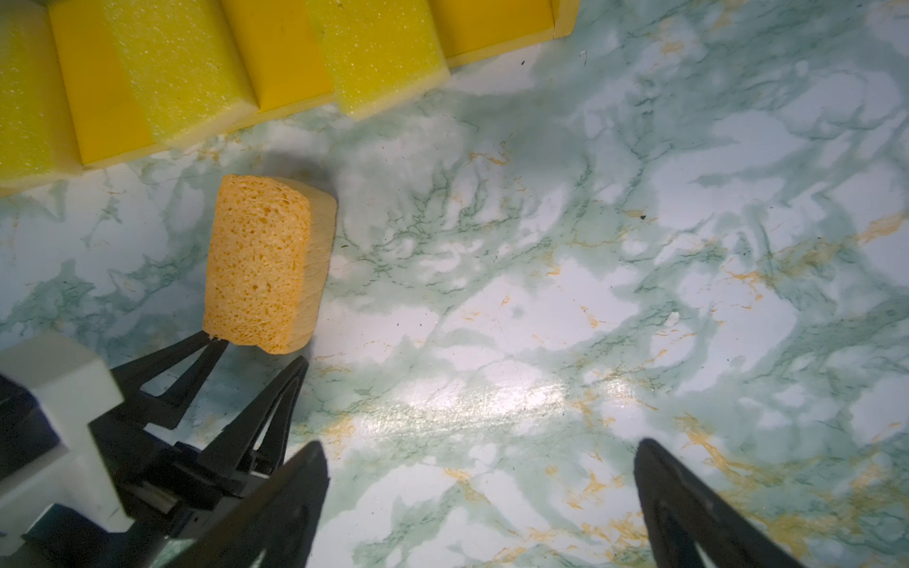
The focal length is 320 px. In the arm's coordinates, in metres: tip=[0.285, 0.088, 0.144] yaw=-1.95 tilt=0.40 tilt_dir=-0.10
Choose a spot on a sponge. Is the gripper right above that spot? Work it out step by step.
Sponge: pixel (272, 231)
Where the gripper would land: (493, 337)
Error right in the image ≈ -0.147 m
Error up in the image ≈ 0.069 m
Image right, in the arm's axes = (cos(yaw), sin(yaw)) = (cos(-1.95), sin(-1.95)) = (-0.370, -0.929)
Image up, in the arm's axes = (-sin(yaw), cos(yaw)) = (0.929, -0.370)
Move = error right · image right + error up · image up = -0.147 · (-0.370, -0.929) + 0.069 · (0.929, -0.370) = (0.118, 0.111) m
Goal = tip + move = (0.285, 0.088) + (0.118, 0.111) = (0.403, 0.199) m
Distance to move = √(0.118² + 0.111²) = 0.162 m
Lined up (within 0.02 m)? 0.162 ≥ 0.02, so no
